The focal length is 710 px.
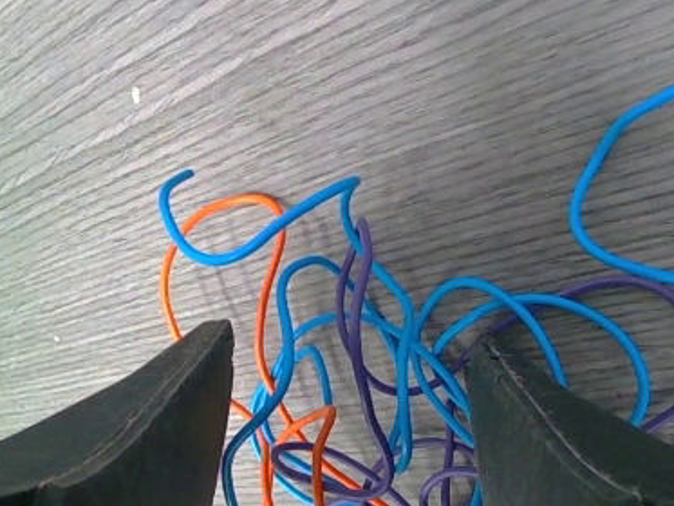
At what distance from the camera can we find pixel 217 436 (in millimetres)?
135

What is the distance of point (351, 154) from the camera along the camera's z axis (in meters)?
0.155

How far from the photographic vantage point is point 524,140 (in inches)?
5.28

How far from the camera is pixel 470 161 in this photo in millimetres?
141

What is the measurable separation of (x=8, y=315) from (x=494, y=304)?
0.570 ft

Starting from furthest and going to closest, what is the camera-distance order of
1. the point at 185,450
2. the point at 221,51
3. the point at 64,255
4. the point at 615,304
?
the point at 64,255 → the point at 221,51 → the point at 615,304 → the point at 185,450

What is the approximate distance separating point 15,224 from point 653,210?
0.616 feet

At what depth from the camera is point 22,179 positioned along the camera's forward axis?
0.716 ft

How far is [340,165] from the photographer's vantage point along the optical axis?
0.517 feet

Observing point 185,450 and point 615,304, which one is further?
point 615,304

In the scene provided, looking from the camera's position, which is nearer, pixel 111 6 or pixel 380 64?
pixel 380 64

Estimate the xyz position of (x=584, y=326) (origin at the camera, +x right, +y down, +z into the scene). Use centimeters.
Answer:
(4.9, 1.4, 13.7)

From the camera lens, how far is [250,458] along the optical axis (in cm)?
19.7

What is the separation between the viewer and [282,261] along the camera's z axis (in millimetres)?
173

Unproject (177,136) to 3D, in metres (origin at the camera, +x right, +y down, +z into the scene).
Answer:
(-0.040, -0.029, 0.181)

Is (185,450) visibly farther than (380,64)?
No

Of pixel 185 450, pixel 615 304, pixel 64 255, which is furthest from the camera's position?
pixel 64 255

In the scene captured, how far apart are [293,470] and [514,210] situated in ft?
0.298

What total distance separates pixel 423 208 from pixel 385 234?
0.011 meters

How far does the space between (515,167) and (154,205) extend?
10.0 cm

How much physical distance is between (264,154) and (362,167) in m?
0.026

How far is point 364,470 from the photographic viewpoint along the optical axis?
0.172 metres

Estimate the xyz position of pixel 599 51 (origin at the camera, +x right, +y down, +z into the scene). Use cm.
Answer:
(4.6, -3.6, 12.3)
